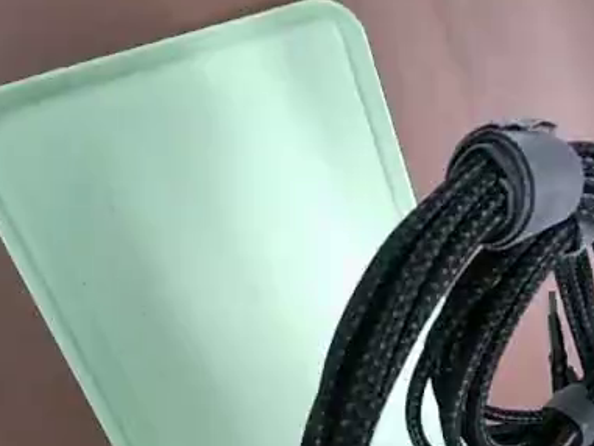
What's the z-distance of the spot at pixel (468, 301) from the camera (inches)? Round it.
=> Around 6 in.
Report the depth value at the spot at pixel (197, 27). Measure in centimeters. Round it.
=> Roughly 42 cm.
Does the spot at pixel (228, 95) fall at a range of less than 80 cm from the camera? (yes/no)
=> Yes
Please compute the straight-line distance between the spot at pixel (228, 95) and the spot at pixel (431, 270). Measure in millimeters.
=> Around 314 mm, point to point.
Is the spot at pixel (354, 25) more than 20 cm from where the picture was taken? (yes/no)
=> Yes
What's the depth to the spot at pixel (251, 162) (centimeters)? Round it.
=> Its depth is about 43 cm.
